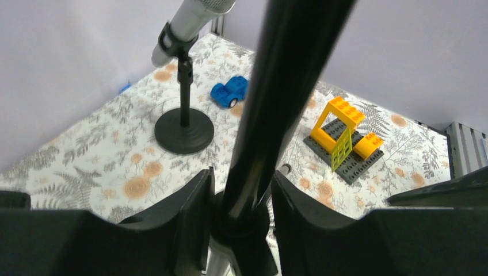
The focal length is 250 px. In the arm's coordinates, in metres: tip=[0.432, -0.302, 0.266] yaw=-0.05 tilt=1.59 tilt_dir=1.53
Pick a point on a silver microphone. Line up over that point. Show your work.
Silver microphone: at (197, 11)
Going straight down, the gripper lands at: (213, 273)
Error right in the image ≈ -0.051 m
Error up in the image ≈ 0.188 m
Image right, in the arm's axes = (cos(yaw), sin(yaw)) = (cos(-0.05), sin(-0.05)) = (0.999, -0.050)
Image up, in the arm's axes = (-sin(yaw), cos(yaw)) = (0.050, 0.999)
Move = error right × image right + error up × image up = -0.051 × (0.999, -0.050) + 0.188 × (0.050, 0.999) = (-0.042, 0.190) m
Target = tip + move = (0.432, -0.302) + (-0.042, 0.190) = (0.390, -0.112) m
Distance to move = √((-0.042)² + 0.190²) = 0.195 m
Lined up before moving (within 0.02 m)? 0.195 ≥ 0.02, so no
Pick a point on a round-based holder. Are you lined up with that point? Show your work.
Round-based holder: at (183, 140)
Going straight down, the gripper lands at: (213, 273)
Error right in the image ≈ -0.074 m
Error up in the image ≈ 0.213 m
Image right, in the arm's axes = (cos(yaw), sin(yaw)) = (cos(-0.05), sin(-0.05)) = (0.999, -0.050)
Image up, in the arm's axes = (-sin(yaw), cos(yaw)) = (0.050, 0.999)
Move = error right × image right + error up × image up = -0.074 × (0.999, -0.050) + 0.213 × (0.050, 0.999) = (-0.063, 0.216) m
Target = tip + move = (0.432, -0.302) + (-0.063, 0.216) = (0.369, -0.086) m
Distance to move = √((-0.063)² + 0.216²) = 0.225 m
Lined up (within 0.02 m)? 0.225 ≥ 0.02, so no
